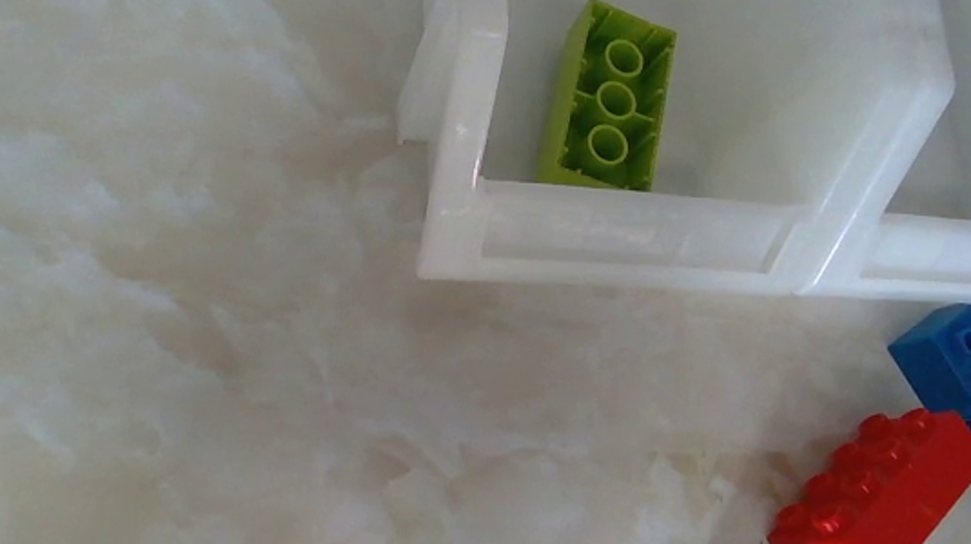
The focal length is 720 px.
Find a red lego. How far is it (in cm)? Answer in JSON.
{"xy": [892, 483], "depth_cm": 21.1}
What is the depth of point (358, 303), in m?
0.214
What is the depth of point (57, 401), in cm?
18.9
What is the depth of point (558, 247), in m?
0.192
